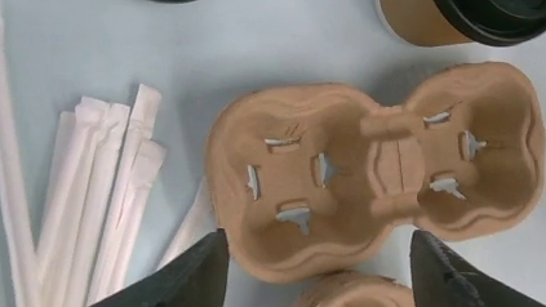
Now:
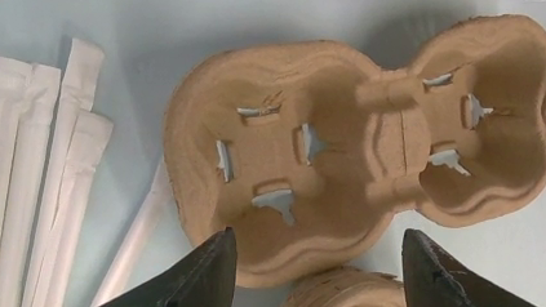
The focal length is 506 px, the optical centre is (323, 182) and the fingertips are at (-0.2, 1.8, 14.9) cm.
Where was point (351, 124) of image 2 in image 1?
[356, 151]
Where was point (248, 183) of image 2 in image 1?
[273, 201]
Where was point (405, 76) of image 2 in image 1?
[401, 112]
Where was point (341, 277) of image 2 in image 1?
[347, 276]
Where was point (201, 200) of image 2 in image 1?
[232, 207]
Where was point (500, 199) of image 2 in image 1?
[490, 218]
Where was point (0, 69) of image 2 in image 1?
[86, 106]
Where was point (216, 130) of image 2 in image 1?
[247, 157]
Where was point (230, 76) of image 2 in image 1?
[256, 110]
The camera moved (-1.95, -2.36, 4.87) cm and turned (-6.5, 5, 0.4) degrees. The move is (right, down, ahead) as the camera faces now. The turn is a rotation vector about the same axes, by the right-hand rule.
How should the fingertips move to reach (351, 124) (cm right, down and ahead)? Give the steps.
In image 1: (356, 151)
Lens distortion: small
Without the rotation = (356, 151) rotated by (6.5, -5, -0.4) degrees = (311, 93)
Shift in x = 311 - 351 = -40 px
Pixels from centre = 311 - 323 = -12 px
Depth = (focal length · move right - pixels from centre · move ahead) / shift = (506 · (-1.95) - (-12) · 4.87) / (-40) = (-986.7 - (-58.44)) / (-40) = -928.26 / (-40) = 23.2 cm
Right of the camera = (x - centre x) · depth / focal length = (351 - 323) · 23.2 / 506 = 1.3 cm
Down from the camera = (y - centre y) · depth / focal length = (124 - 182) · 23.2 / 506 = -2.7 cm
From the fingertips = (right, down, depth) - fingertips = (1.3, -2.7, 23.2) - (-0.2, 1.8, 14.9) = (1.5, -4.5, 8.3) cm
Between the fingers? no
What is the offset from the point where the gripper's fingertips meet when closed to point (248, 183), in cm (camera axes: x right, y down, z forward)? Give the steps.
In image 1: (273, 201)
Lens distortion: small
Without the rotation = (273, 201) rotated by (6.5, -5, -0.4) degrees = (228, 144)
Shift in y = 144 - 183 = -39 px
Pixels from centre = 144 - 182 = -38 px
Depth = (focal length · move down - pixels from centre · move ahead) / shift = (506 · (-2.36) - (-38) · 4.87) / (-39) = (-1194.16 - (-185.06)) / (-39) = -1009.1 / (-39) = 25.9 cm
Right of the camera = (x - centre x) · depth / focal length = (248 - 323) · 25.9 / 506 = -3.8 cm
Down from the camera = (y - centre y) · depth / focal length = (183 - 182) · 25.9 / 506 = 0.1 cm
From the fingertips = (right, down, depth) - fingertips = (-3.8, 0.1, 25.9) - (-0.2, 1.8, 14.9) = (-3.6, -1.7, 11.0) cm
Between the fingers? no
